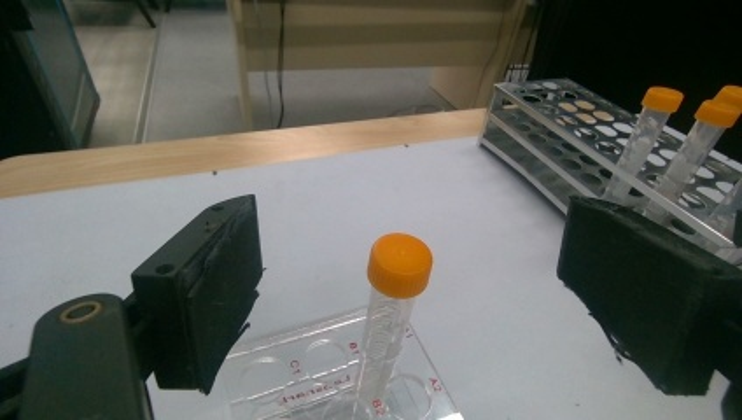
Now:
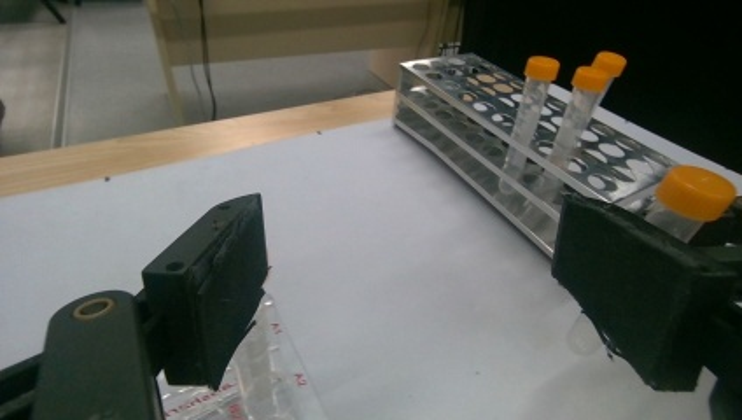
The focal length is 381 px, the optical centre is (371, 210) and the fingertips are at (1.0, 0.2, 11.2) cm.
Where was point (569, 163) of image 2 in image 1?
[679, 197]
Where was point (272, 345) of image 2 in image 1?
[404, 348]
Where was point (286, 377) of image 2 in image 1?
[419, 380]
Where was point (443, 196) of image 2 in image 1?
[532, 220]
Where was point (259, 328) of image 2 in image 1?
[391, 330]
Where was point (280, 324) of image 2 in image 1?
[410, 328]
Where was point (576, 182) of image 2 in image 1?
[692, 218]
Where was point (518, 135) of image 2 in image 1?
[625, 164]
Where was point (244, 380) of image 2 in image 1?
[364, 377]
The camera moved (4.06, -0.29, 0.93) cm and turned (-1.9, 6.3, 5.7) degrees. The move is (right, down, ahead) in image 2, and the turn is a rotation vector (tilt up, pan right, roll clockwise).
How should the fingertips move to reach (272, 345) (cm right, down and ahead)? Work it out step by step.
In image 1: (404, 348)
Lens distortion: small
Without the rotation = (404, 348) rotated by (1.9, -6.3, -5.7) degrees = (375, 331)
Disparity in x = 375 − 272 = 103 px
Pixels from centre = 375 − 371 = 4 px
Depth = (focal length × move right − pixels from centre × move ahead) / disparity = (381 × 4.06 − 4 × 0.93) / 103 = (1546.86 − 3.72) / 103 = 1543.14 / 103 = 15.0 cm
Right of the camera = (x − centre x) × depth / focal length = (272 − 371) × 15.0 / 381 = -3.9 cm
Down from the camera = (y − centre y) × depth / focal length = (345 − 210) × 15.0 / 381 = 5.3 cm
Offset = (right, down, depth) − fingertips = (-3.9, 5.3, 15.0) − (1.0, 0.2, 11.2) = (-4.9, 5.1, 3.8) cm
If I closed now, would that point be between the fingertips? no
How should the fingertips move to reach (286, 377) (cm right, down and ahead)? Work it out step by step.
In image 1: (419, 380)
Lens distortion: small
Without the rotation = (419, 380) rotated by (1.9, -6.3, -5.7) degrees = (392, 360)
Disparity in x = 392 − 286 = 106 px
Pixels from centre = 392 − 371 = 21 px
Depth = (focal length × move right − pixels from centre × move ahead) / disparity = (381 × 4.06 − 21 × 0.93) / 106 = (1546.86 − 19.53) / 106 = 1527.33 / 106 = 14.4 cm
Right of the camera = (x − centre x) × depth / focal length = (286 − 371) × 14.4 / 381 = -3.2 cm
Down from the camera = (y − centre y) × depth / focal length = (377 − 210) × 14.4 / 381 = 6.3 cm
Offset = (right, down, depth) − fingertips = (-3.2, 6.3, 14.4) − (1.0, 0.2, 11.2) = (-4.2, 6.1, 3.2) cm
If I closed now, would that point be between the fingertips? no
